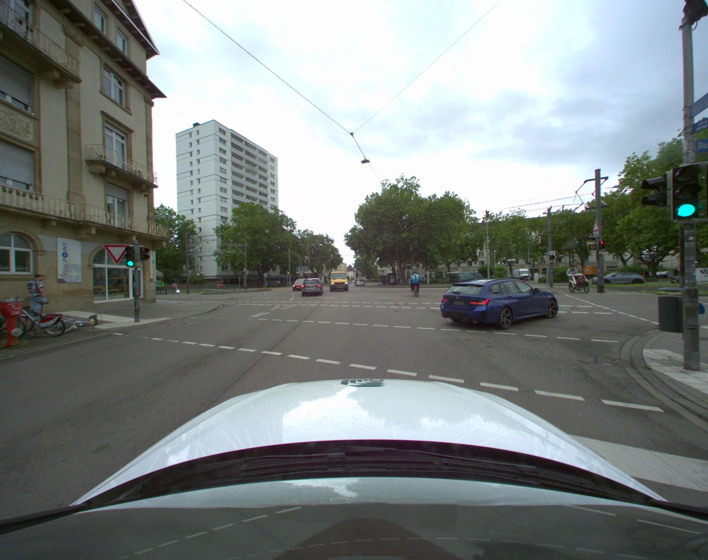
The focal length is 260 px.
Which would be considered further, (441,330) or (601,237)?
(601,237)

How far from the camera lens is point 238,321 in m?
10.2

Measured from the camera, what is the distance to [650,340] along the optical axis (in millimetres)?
6113

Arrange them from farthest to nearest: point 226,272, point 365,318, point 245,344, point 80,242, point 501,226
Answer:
1. point 226,272
2. point 501,226
3. point 80,242
4. point 365,318
5. point 245,344

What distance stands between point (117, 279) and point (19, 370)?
63.4ft

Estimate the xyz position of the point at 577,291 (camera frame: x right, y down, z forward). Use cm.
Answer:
(1529, 87, 1853)

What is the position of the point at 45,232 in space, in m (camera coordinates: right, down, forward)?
(-14.84, -2.15, 12.53)

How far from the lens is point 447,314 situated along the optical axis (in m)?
7.95

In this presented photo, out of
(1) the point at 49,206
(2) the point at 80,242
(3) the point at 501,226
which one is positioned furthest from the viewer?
(3) the point at 501,226

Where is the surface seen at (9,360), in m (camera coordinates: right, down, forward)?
(-7.61, 1.76, 5.76)

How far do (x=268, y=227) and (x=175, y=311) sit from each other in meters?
54.0

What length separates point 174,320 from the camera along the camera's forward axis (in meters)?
11.5

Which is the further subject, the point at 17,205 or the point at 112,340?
the point at 17,205

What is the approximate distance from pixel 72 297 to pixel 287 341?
48.6 ft

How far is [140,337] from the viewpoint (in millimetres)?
7826

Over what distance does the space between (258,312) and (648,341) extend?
45.6ft

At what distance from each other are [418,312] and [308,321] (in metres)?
4.68

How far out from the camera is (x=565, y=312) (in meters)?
10.2

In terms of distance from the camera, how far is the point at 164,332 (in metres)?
8.53

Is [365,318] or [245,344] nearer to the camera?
[245,344]

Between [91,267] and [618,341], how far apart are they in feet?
74.3

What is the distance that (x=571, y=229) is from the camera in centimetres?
5966

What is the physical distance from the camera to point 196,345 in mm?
6508
